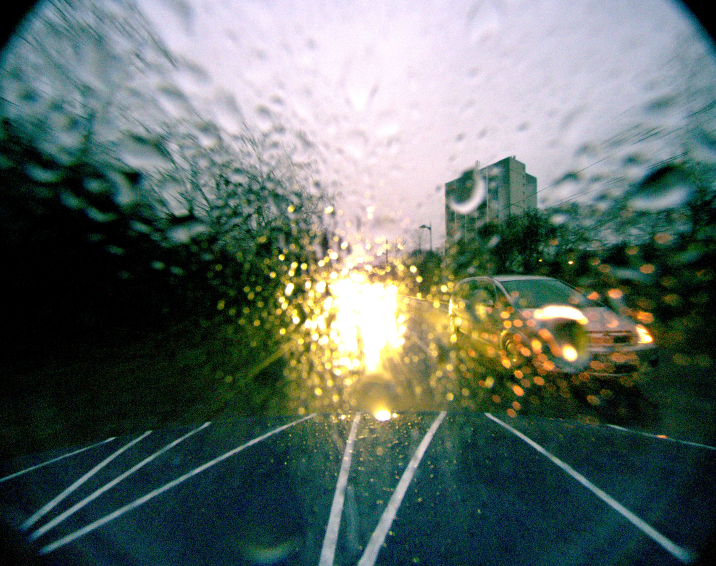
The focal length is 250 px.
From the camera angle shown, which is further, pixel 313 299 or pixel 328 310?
pixel 313 299

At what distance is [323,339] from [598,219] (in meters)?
31.0

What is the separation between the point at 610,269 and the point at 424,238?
25003 mm

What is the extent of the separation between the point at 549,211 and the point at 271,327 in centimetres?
3879

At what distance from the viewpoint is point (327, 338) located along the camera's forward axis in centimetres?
772

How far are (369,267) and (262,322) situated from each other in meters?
55.6

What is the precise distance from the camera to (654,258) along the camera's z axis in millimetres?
28934

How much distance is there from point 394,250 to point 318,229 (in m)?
14.6

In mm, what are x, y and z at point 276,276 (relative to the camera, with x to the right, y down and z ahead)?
(-8815, -1009, 26636)

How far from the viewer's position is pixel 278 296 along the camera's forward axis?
1738cm

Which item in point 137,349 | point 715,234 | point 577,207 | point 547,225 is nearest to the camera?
point 137,349

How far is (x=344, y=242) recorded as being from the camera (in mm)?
47906

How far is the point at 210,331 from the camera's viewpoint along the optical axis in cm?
784

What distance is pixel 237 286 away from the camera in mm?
15238

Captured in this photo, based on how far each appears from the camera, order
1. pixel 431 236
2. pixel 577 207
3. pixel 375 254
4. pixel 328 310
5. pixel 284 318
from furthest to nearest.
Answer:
1. pixel 375 254
2. pixel 577 207
3. pixel 431 236
4. pixel 328 310
5. pixel 284 318

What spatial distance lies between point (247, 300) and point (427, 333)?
937 cm

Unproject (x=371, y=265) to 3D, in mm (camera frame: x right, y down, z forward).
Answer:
(2593, -4377, 55032)

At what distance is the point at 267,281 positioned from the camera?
21992 mm

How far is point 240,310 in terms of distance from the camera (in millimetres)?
11307

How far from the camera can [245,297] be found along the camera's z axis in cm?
1329

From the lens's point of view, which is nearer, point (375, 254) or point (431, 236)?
point (431, 236)

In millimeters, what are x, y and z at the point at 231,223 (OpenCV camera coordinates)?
(-5986, -2899, 11815)

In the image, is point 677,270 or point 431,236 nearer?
point 431,236
